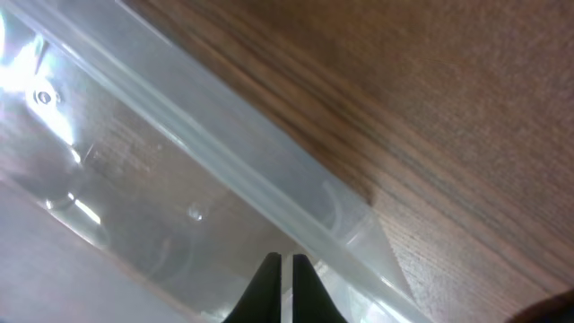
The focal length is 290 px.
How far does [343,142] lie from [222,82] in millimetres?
77

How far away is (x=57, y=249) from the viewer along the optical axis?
0.745 ft

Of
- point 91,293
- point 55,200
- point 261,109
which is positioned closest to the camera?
point 261,109

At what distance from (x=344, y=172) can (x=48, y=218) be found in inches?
8.77

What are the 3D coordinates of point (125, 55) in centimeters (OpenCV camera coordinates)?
(-9.4, -6.2, 17.0)

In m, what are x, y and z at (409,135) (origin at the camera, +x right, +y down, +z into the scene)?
(0.069, -0.014, 0.160)

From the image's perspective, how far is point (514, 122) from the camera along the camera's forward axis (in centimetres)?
15.0

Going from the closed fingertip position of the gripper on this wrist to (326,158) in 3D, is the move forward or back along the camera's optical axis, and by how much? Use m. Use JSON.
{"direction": "forward", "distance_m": 0.076}

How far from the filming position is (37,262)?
23.5cm

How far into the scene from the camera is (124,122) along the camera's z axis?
0.602ft

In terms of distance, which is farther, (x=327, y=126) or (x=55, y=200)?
(x=55, y=200)

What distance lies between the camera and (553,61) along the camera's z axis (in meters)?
0.140

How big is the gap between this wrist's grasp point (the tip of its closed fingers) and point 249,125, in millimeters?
97

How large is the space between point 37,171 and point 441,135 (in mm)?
268

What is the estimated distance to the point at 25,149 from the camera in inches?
7.93

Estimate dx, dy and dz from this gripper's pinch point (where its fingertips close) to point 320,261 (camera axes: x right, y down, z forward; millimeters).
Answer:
(24, 32, 97)

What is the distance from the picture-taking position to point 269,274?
80mm

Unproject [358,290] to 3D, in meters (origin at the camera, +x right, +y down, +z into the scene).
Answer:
(0.050, 0.087, 0.195)

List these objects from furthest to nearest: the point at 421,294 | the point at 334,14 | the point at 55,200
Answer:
1. the point at 55,200
2. the point at 421,294
3. the point at 334,14

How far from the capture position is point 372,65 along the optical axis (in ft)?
0.500

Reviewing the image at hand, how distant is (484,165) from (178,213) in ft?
0.620

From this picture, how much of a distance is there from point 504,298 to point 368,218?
0.330 ft

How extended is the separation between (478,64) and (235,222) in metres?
0.164

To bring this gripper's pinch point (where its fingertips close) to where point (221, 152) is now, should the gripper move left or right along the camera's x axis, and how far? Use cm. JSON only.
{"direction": "left", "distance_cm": 3.8}

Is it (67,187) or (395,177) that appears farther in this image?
(67,187)

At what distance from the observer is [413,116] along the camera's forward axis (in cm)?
15.7

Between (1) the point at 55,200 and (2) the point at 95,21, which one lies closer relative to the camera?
(2) the point at 95,21
